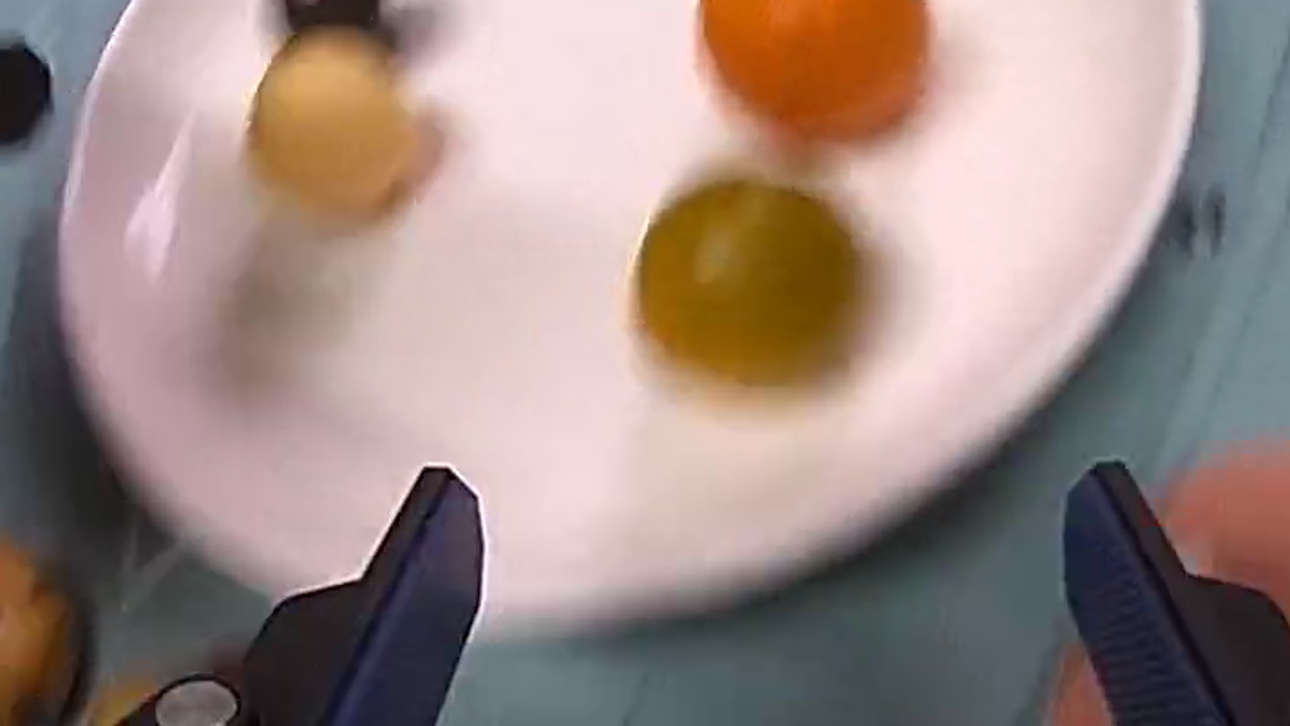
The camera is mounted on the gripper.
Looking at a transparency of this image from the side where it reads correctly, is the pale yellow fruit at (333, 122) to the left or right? left
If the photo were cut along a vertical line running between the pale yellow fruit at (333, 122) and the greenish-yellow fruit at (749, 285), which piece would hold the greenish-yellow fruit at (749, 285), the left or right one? right
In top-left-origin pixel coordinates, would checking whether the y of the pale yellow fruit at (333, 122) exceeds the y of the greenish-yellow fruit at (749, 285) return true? no
